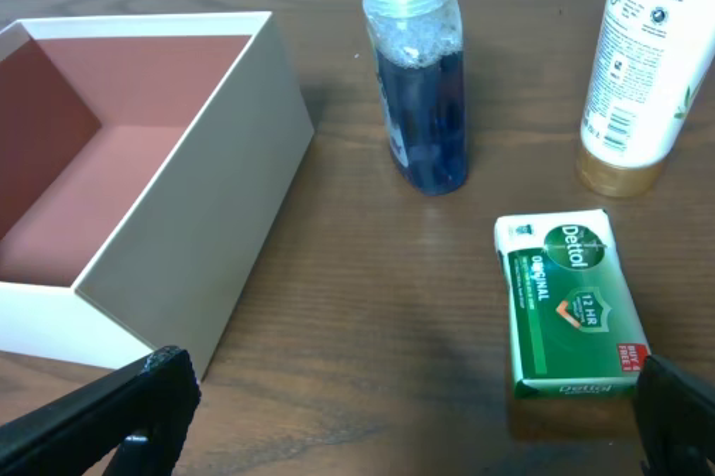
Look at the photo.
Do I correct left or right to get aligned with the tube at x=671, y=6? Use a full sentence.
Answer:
From the hand's current position, the tube at x=671, y=6 is to the right.
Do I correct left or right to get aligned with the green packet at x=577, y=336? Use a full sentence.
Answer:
From the hand's current position, the green packet at x=577, y=336 is to the right.
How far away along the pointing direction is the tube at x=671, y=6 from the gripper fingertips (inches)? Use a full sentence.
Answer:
The forward offset of the tube at x=671, y=6 from the gripper's fingertips along the gripper's axis is 5.1 in.
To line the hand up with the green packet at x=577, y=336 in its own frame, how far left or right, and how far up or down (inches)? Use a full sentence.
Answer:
The alignment correction needed for the green packet at x=577, y=336 in gripper coordinates is 2.6 in to the right and 1.8 in down.
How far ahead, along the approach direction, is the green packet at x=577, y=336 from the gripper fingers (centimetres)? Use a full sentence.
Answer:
Depth-wise, along the approach, the green packet at x=577, y=336 lies in front of the fingers by 7.4 cm.
